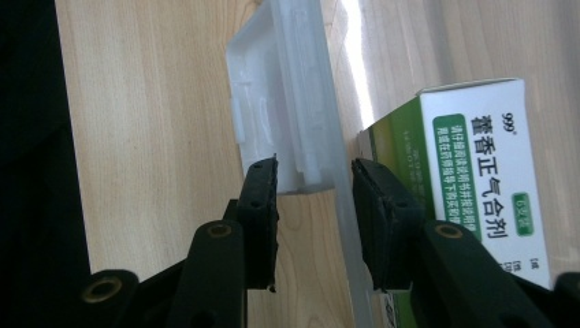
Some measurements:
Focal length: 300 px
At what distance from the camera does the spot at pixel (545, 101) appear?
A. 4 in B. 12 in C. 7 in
C
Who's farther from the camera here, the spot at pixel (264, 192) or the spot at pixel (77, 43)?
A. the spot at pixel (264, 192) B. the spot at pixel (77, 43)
B
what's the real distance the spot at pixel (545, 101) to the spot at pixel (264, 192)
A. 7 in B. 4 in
A
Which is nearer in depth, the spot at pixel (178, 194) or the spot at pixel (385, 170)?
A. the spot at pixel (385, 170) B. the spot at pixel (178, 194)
A
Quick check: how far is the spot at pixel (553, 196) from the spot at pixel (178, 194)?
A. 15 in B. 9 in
B
